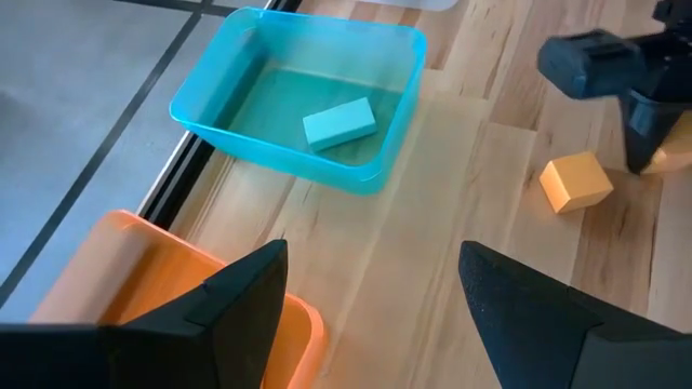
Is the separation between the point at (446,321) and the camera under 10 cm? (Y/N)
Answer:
N
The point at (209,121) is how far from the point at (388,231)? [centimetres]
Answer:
19.5 cm
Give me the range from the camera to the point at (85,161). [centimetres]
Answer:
163.5 cm
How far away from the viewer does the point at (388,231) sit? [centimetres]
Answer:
27.9 cm
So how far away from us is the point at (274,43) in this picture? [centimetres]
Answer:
34.4 cm
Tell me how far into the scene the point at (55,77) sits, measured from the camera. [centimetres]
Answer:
195.1 cm
